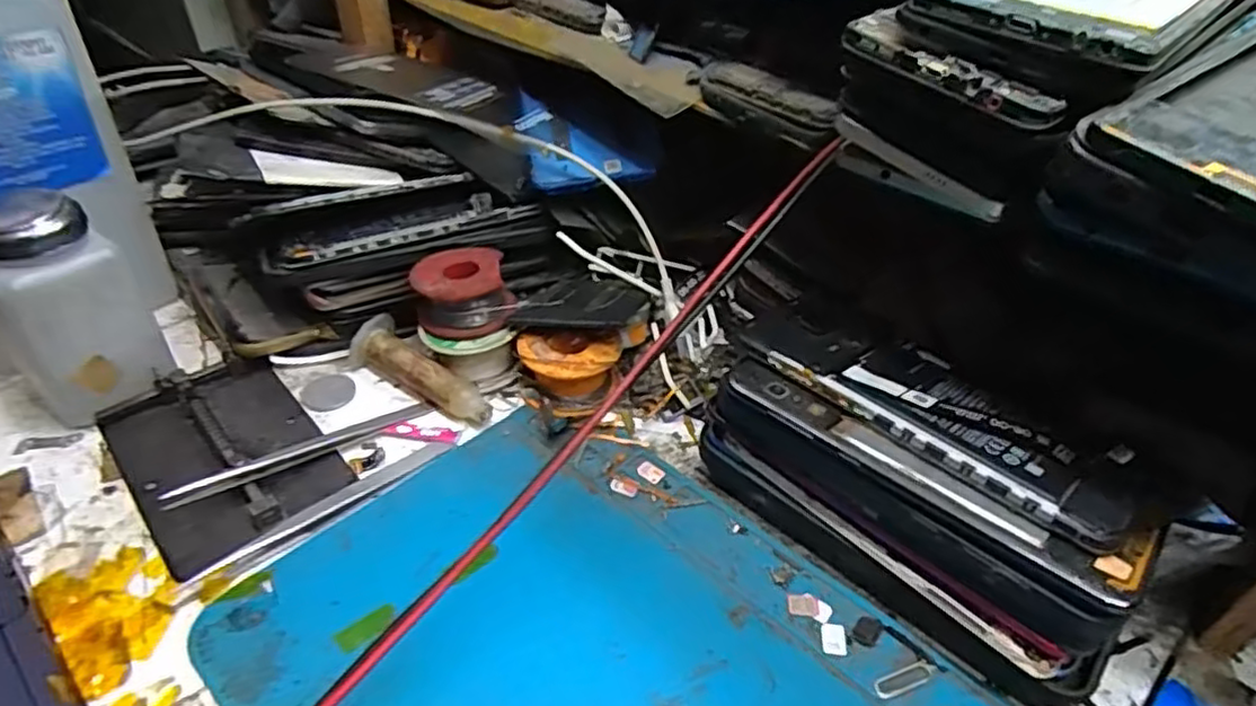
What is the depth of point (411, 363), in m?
0.368
